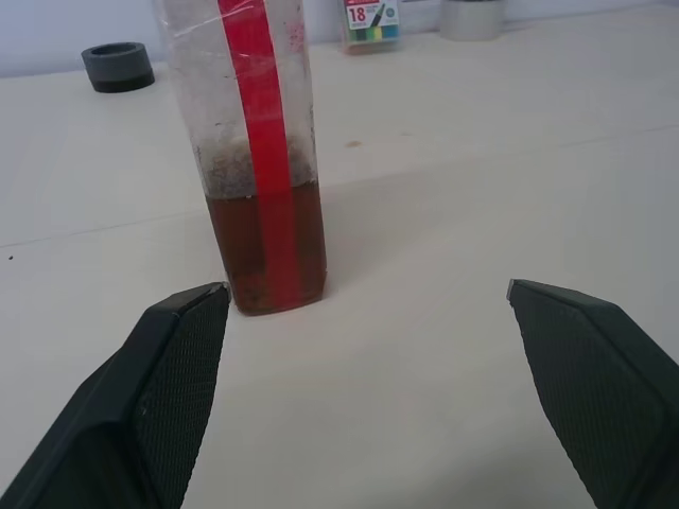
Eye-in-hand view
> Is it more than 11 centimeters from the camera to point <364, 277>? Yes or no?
Yes
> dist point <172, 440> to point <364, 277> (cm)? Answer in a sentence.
A string stretched from point <172, 440> to point <364, 277> would measure 13.8 centimeters.
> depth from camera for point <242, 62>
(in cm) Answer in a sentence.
The z-distance from the camera to point <242, 62> is 12.7 centimeters.
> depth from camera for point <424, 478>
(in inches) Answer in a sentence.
The camera is separated from point <424, 478> by 4.8 inches.
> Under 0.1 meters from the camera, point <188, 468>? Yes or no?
Yes
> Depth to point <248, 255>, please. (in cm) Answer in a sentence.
The camera sees point <248, 255> at a depth of 16.6 centimeters.
